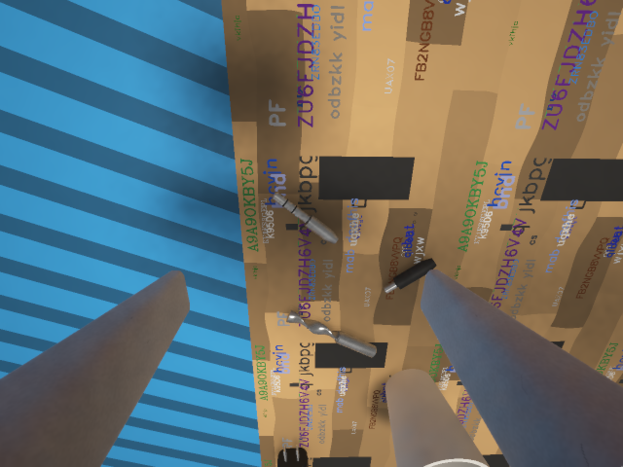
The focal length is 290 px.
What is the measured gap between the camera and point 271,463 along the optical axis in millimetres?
317

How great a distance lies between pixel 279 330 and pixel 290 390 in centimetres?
7.2

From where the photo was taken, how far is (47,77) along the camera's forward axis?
0.172 metres

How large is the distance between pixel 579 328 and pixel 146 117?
0.380m

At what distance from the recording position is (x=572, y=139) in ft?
0.633

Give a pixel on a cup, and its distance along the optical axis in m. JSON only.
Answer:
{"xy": [426, 424], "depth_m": 0.215}

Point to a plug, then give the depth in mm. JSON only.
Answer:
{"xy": [307, 219], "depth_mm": 202}

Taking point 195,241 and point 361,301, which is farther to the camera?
point 361,301

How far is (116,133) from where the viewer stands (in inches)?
7.29

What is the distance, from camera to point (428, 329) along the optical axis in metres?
0.251

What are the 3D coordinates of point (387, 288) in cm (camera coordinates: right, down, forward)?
(5.9, 4.3, 22.6)

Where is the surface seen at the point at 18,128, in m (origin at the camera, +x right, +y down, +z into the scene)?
(-0.185, -0.066, 0.183)

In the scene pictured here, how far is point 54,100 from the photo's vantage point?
177 millimetres

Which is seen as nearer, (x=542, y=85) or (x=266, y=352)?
(x=542, y=85)

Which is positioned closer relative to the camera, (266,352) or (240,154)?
(240,154)

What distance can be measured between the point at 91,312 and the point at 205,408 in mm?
138

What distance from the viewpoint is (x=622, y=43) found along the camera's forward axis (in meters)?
0.172

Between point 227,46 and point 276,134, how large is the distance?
0.056m

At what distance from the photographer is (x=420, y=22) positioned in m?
0.166
